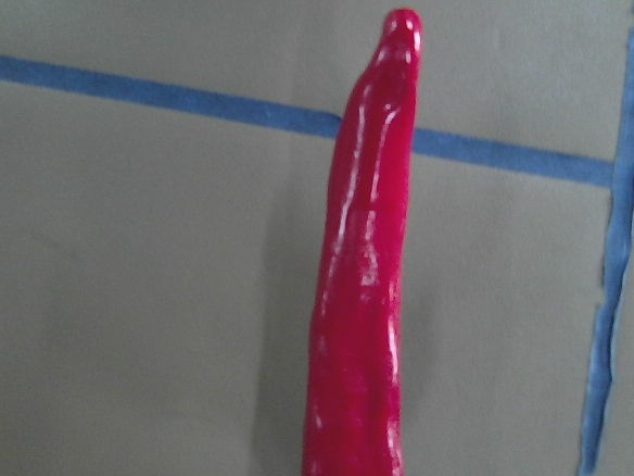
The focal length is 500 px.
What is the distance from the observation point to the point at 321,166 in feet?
0.626

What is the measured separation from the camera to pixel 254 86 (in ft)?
0.640

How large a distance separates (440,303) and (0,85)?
7.52 inches

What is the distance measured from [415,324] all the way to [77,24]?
176 mm

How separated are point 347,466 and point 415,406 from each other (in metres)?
0.043

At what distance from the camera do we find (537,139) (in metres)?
0.188

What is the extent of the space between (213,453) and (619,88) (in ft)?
0.661

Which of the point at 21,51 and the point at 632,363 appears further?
the point at 21,51

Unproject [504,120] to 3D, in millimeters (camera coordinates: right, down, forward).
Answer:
(70, -44, 189)

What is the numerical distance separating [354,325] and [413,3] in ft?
0.413

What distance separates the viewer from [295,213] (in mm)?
190

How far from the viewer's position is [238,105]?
0.639ft

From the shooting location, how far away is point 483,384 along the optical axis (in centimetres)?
18.0

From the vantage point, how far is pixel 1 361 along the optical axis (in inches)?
7.44

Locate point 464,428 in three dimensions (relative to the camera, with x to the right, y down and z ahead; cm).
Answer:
(5.2, 6.7, 17.9)

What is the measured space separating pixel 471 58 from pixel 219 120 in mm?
99

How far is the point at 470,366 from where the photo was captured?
0.181 metres

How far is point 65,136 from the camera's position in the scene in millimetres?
196

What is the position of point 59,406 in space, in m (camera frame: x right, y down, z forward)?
(-0.096, 0.063, 0.187)
